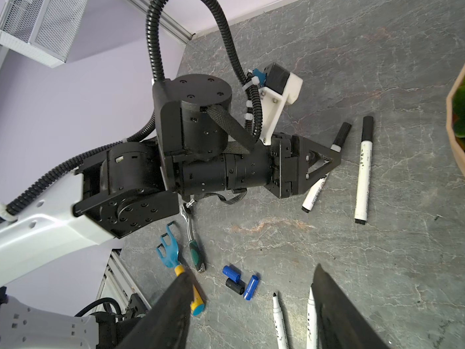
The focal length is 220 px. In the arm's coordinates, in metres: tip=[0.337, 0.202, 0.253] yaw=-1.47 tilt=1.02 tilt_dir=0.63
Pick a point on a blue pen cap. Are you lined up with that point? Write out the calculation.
Blue pen cap: at (252, 285)
Spot straight below the gripper: (375, 259)
Offset right in the image ≈ -0.186 m
Offset up in the image ≈ -0.039 m
Image right, in the arm's axes = (cos(yaw), sin(yaw)) = (cos(-1.47), sin(-1.47)) = (0.101, -0.995)
Image up, in the arm's axes = (-sin(yaw), cos(yaw)) = (0.995, 0.101)
Move = offset right × image right + offset up × image up = -0.186 × (0.101, -0.995) + (-0.039) × (0.995, 0.101) = (-0.058, 0.181) m
New position = tip + move = (0.337, 0.202) + (-0.058, 0.181) = (0.279, 0.383) m
Length of the move = √((-0.058)² + 0.181²) = 0.190 m
Lined up (within 0.02 m)? 0.190 ≥ 0.02, so no
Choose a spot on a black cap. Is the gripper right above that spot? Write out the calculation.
Black cap: at (366, 129)
Spot straight below the gripper: (375, 259)
Offset right in the image ≈ 0.020 m, ignoring height (the point only appears left of the landing spot because of the viewpoint)
Offset up in the image ≈ 0.154 m
Image right, in the arm's axes = (cos(yaw), sin(yaw)) = (cos(-1.47), sin(-1.47)) = (0.101, -0.995)
Image up, in the arm's axes = (-sin(yaw), cos(yaw)) = (0.995, 0.101)
Move = offset right × image right + offset up × image up = 0.020 × (0.101, -0.995) + 0.154 × (0.995, 0.101) = (0.155, -0.004) m
New position = tip + move = (0.337, 0.202) + (0.155, -0.004) = (0.492, 0.198) m
Length of the move = √(0.155² + (-0.004)²) = 0.155 m
Lined up (within 0.02 m)? 0.155 ≥ 0.02, so no
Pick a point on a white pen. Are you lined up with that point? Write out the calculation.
White pen: at (279, 318)
Spot straight below the gripper: (375, 259)
Offset right in the image ≈ -0.136 m
Offset up in the image ≈ -0.075 m
Image right, in the arm's axes = (cos(yaw), sin(yaw)) = (cos(-1.47), sin(-1.47)) = (0.101, -0.995)
Image up, in the arm's axes = (-sin(yaw), cos(yaw)) = (0.995, 0.101)
Move = offset right × image right + offset up × image up = -0.136 × (0.101, -0.995) + (-0.075) × (0.995, 0.101) = (-0.088, 0.128) m
New position = tip + move = (0.337, 0.202) + (-0.088, 0.128) = (0.249, 0.330) m
Length of the move = √((-0.088)² + 0.128²) = 0.155 m
Lined up (within 0.02 m)? 0.155 ≥ 0.02, so no
